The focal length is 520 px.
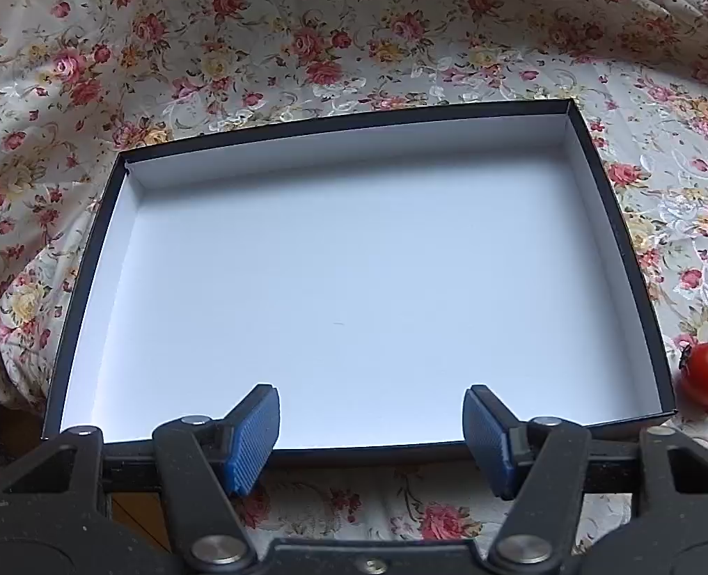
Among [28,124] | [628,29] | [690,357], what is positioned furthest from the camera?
[628,29]

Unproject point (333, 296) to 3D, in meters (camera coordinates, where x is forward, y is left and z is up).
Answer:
(0.306, 0.012, -0.005)

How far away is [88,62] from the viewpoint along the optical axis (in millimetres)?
333

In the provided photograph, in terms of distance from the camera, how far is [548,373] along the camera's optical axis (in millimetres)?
261

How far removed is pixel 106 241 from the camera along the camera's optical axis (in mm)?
326

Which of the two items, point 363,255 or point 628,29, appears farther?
point 628,29

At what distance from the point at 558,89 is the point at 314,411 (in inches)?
12.33

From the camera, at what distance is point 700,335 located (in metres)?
0.256

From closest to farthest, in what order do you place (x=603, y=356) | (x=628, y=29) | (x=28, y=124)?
(x=603, y=356), (x=28, y=124), (x=628, y=29)

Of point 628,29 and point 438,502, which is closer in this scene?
point 438,502

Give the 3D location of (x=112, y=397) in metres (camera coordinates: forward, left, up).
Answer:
(0.294, 0.150, -0.069)

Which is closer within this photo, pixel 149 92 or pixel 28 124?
pixel 28 124

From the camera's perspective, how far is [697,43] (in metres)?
0.355

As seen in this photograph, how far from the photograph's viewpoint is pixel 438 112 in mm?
320

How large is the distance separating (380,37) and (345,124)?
0.480ft

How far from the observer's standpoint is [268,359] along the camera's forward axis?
0.292 meters

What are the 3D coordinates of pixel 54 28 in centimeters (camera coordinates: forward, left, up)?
(30.2, 22.3, 18.9)

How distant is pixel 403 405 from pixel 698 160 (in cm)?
28.7

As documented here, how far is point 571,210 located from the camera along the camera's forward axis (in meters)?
0.311

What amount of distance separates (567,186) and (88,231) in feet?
1.168

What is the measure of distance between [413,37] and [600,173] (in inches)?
9.06

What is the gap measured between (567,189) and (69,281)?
354 millimetres

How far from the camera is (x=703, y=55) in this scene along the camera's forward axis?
1.189ft
